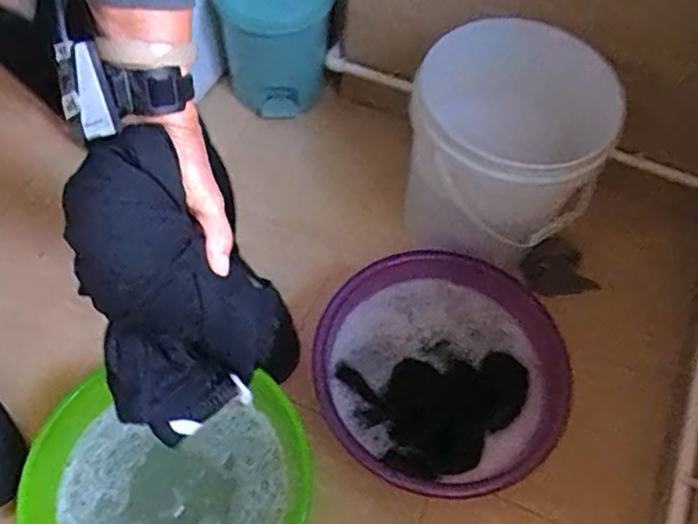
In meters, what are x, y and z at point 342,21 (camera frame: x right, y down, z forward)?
(-0.012, -0.428, 1.109)

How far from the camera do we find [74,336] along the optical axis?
40.96 inches

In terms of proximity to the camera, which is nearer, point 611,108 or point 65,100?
point 65,100

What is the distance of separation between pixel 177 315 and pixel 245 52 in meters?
0.78

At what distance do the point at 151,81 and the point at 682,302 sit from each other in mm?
951

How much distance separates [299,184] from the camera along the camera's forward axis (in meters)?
1.23

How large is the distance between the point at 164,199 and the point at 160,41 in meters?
0.12

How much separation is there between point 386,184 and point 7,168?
675mm

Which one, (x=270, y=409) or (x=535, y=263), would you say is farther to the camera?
(x=535, y=263)

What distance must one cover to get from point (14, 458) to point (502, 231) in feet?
2.62

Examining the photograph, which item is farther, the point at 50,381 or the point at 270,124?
the point at 270,124

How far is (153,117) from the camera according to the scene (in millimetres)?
473

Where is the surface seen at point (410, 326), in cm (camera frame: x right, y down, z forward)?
(9.8, 10.3, 99.4)

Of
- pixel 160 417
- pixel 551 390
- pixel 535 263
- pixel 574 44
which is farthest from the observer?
pixel 535 263

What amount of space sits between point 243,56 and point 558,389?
0.79 meters

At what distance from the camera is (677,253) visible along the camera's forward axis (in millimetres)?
1118

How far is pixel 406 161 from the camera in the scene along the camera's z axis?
1.15m

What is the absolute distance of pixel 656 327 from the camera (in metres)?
1.06

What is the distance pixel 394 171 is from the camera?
1.17m

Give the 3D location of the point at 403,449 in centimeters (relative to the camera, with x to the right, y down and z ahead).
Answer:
(7.9, 27.1, 89.8)

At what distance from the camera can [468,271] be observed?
1.01 m

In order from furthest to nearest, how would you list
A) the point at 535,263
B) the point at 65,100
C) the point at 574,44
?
the point at 535,263, the point at 574,44, the point at 65,100

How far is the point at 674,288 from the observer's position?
1.09 meters
